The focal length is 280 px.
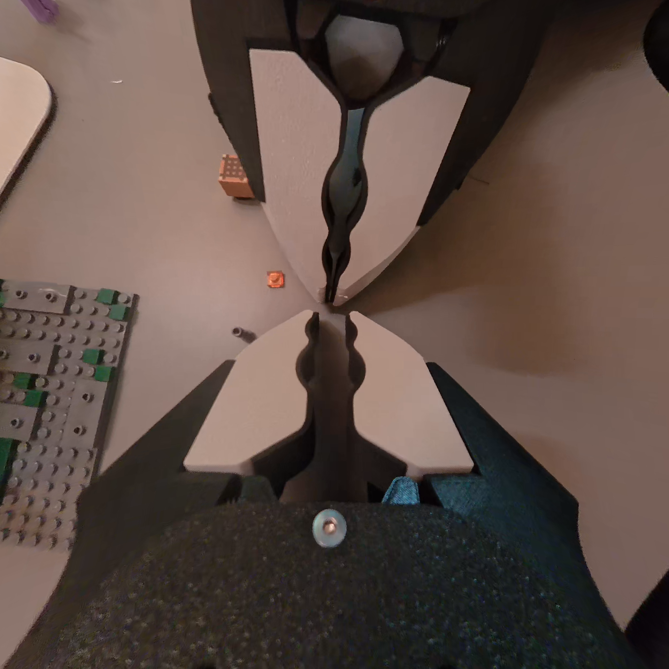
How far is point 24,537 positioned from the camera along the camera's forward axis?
0.134 metres

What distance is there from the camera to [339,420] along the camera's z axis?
0.470 feet

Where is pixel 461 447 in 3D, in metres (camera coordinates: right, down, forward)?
(0.031, 0.027, 0.068)

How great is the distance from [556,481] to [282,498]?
131mm

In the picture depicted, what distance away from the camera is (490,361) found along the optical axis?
146 mm

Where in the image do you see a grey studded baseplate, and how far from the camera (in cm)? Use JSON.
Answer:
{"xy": [54, 398], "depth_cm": 14.3}

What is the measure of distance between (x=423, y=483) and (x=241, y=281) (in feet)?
0.437

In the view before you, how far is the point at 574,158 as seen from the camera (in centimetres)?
16.2

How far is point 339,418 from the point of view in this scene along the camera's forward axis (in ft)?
0.470

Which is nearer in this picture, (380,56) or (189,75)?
(380,56)

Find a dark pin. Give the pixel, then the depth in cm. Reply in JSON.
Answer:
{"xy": [240, 332], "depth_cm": 13.8}

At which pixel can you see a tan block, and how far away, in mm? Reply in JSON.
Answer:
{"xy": [233, 175], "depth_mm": 148}

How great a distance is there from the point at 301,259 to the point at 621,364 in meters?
0.170

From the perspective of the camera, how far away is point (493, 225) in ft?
0.517

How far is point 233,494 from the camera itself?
0.061m

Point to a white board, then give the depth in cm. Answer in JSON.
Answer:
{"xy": [18, 116], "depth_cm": 17.0}

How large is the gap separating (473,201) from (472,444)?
14.5cm

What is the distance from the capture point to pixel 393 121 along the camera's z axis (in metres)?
0.085

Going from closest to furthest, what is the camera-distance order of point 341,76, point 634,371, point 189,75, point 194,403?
point 194,403, point 341,76, point 634,371, point 189,75

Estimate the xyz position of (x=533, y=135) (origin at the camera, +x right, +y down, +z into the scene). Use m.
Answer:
(0.117, -0.117, 0.165)

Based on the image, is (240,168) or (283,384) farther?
(240,168)
